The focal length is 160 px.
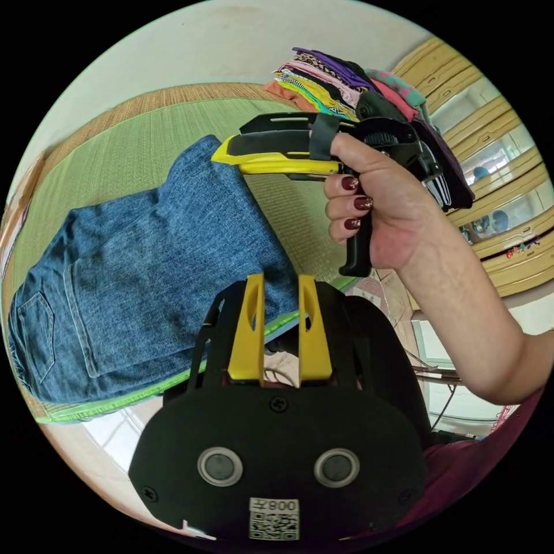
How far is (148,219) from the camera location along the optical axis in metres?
0.327

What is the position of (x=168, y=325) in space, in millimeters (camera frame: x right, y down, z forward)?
(-230, 89, 287)

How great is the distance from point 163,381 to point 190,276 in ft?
0.821

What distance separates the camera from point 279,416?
0.145 ft

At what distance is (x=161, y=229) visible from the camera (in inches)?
13.20

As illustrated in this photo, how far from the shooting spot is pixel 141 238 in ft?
1.055

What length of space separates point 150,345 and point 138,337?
3.5 cm

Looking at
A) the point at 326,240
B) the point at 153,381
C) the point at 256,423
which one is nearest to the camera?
the point at 256,423

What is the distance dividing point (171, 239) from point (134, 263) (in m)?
0.118

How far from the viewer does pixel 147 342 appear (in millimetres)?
259

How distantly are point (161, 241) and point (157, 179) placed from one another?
0.943 feet

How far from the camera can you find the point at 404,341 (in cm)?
220.5

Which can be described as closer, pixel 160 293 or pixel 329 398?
pixel 329 398

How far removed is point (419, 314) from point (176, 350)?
326.5 cm

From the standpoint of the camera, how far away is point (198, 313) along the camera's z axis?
319 mm

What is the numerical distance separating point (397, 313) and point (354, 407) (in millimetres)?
2920

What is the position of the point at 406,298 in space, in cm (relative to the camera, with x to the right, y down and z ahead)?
(221.9, 27.7, 230.8)

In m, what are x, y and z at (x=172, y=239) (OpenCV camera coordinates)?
(-0.260, -0.106, 0.340)

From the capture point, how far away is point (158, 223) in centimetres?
33.4

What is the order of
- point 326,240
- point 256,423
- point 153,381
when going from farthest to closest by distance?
point 326,240 → point 153,381 → point 256,423

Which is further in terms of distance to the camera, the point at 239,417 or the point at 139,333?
the point at 139,333

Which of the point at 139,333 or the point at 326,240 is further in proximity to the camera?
the point at 326,240

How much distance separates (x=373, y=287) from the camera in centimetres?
206.1
